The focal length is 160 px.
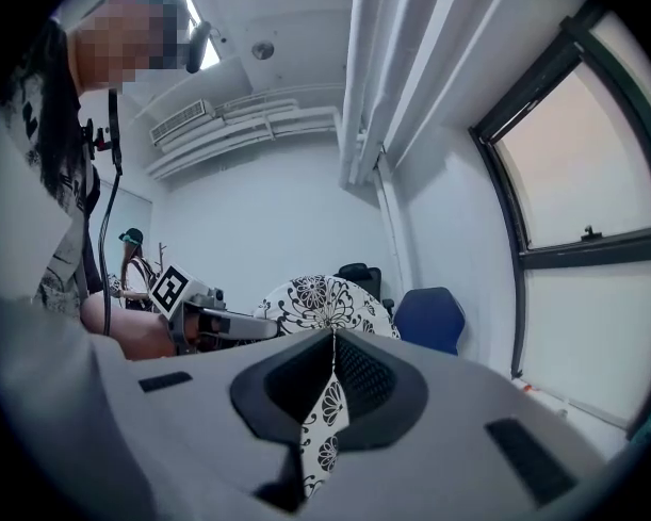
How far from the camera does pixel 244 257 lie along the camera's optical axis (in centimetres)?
183.7

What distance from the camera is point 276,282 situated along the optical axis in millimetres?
1808

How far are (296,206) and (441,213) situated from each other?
1499 millimetres

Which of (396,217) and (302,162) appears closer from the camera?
(396,217)

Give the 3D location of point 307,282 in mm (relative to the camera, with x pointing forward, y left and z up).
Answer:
(249, 28, -35)

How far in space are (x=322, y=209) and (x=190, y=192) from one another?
2.091 m

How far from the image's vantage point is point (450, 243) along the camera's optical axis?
90.1 centimetres

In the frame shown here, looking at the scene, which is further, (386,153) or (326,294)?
(386,153)

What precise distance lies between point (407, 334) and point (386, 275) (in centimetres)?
87.9

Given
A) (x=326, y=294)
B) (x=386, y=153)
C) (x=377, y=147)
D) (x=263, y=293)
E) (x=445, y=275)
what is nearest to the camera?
(x=326, y=294)

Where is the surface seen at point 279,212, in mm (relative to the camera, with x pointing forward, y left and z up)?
(1847, 552, 572)

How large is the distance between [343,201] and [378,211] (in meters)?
0.435

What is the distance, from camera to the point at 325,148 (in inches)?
73.62

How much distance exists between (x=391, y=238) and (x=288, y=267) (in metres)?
1.146

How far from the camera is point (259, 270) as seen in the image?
1.823 metres

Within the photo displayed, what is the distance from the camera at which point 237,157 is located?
1926 millimetres

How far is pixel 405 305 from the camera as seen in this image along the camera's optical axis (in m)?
1.006

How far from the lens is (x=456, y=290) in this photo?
0.894m

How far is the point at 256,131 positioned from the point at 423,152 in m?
1.866

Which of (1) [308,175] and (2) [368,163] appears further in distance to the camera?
(1) [308,175]

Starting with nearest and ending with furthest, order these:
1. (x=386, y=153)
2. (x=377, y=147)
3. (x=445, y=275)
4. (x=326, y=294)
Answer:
(x=326, y=294)
(x=445, y=275)
(x=377, y=147)
(x=386, y=153)

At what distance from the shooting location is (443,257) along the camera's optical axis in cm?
99.3

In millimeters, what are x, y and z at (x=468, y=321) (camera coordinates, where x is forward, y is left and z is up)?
(782, -898, -397)
